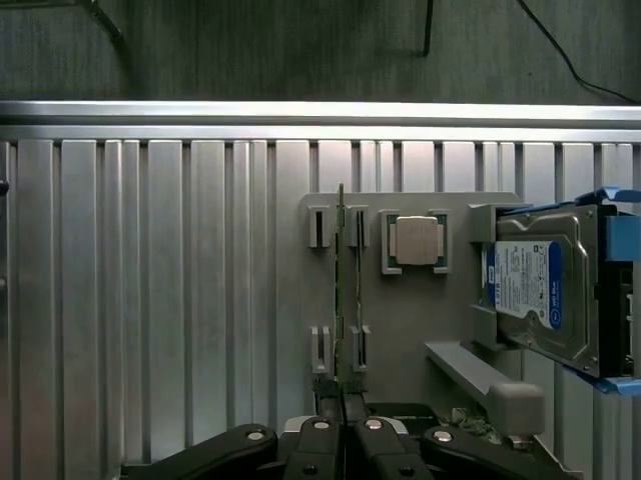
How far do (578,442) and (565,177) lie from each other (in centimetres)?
26.1

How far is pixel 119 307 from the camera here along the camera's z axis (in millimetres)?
364

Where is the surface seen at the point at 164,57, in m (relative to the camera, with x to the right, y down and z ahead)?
(-0.473, -0.573, 1.193)

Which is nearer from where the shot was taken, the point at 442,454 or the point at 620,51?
the point at 442,454

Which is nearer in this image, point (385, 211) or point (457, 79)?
point (385, 211)

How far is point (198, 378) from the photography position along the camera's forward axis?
0.367m

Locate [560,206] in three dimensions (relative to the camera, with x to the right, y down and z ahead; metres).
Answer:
(0.158, -0.025, 0.257)

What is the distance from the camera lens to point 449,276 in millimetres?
370

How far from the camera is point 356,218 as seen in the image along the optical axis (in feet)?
1.127

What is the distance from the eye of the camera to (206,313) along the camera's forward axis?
0.368 metres

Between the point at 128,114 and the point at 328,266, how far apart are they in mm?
234

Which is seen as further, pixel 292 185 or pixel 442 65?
pixel 442 65

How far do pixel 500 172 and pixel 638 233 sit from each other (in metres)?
0.172

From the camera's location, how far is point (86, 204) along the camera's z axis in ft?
1.190

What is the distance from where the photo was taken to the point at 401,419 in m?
0.317

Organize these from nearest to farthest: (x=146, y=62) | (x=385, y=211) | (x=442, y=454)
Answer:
1. (x=442, y=454)
2. (x=385, y=211)
3. (x=146, y=62)

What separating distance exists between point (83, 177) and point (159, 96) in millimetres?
950

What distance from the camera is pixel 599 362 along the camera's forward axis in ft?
0.735

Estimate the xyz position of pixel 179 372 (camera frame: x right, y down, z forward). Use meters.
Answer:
(-0.131, 0.120, 0.367)

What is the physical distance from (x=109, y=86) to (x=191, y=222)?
106.9 centimetres

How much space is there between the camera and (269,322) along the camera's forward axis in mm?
370

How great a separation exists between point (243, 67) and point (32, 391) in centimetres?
108.5

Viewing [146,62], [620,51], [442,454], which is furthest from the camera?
[620,51]
